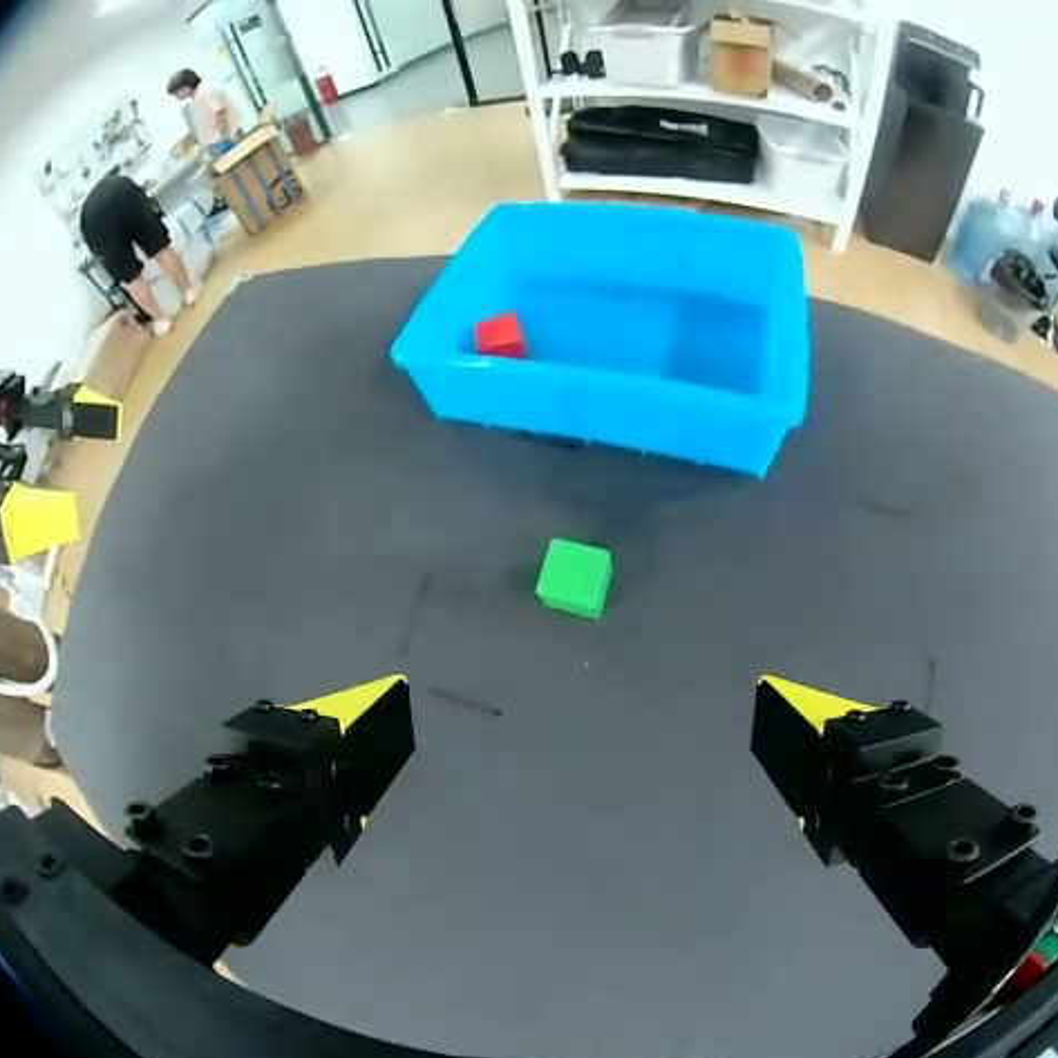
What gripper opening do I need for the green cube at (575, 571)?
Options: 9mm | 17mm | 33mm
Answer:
33mm
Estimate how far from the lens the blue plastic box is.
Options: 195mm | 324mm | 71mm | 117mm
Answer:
324mm
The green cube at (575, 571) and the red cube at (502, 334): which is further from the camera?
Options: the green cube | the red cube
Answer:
the red cube
